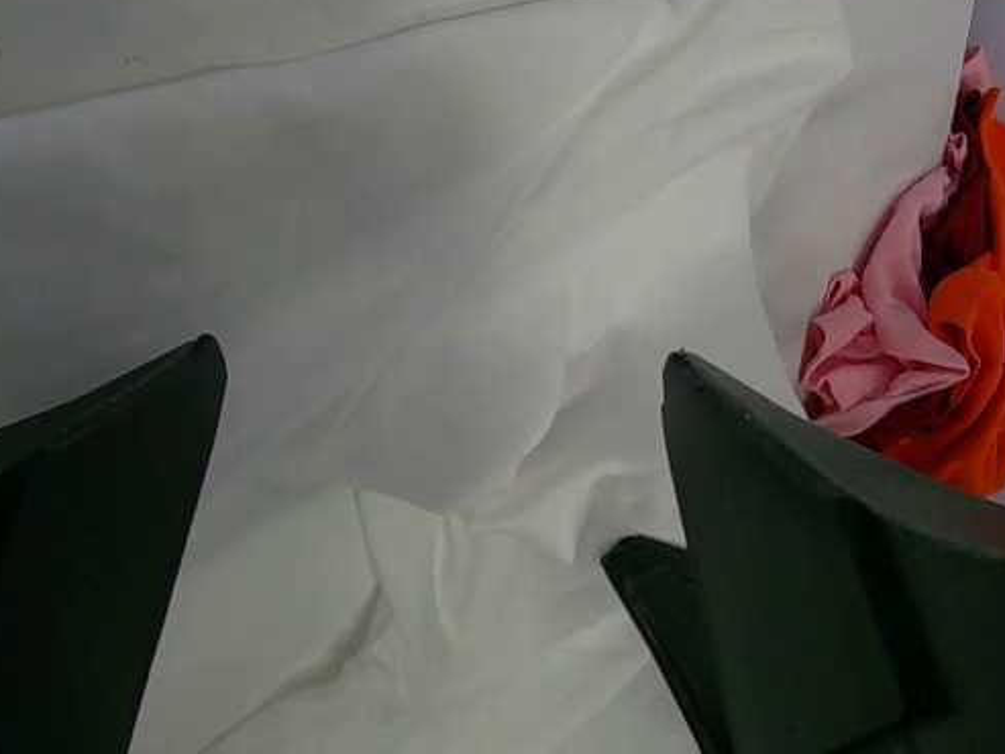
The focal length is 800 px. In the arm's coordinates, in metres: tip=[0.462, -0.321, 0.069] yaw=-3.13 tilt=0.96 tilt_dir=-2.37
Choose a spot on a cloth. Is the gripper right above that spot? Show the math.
Cloth: pixel (449, 235)
Where the gripper would land: (298, 306)
Gap right in the image ≈ 0.046 m
Gap up in the image ≈ 0.009 m
Image right, in the arm's axes = (cos(yaw), sin(yaw)) = (cos(-3.13), sin(-3.13)) = (-1.000, -0.012)
Image up, in the arm's axes = (-sin(yaw), cos(yaw)) = (0.012, -1.000)
Move = gap right × image right + gap up × image up = 0.046 × (-1.000, -0.012) + 0.009 × (0.012, -1.000) = (-0.046, -0.010) m
Target = tip + move = (0.462, -0.321) + (-0.046, -0.010) = (0.416, -0.331) m
Length of the move = √((-0.046)² + (-0.010)²) = 0.047 m
Lined up (within 0.02 m)? 0.047 ≥ 0.02, so no
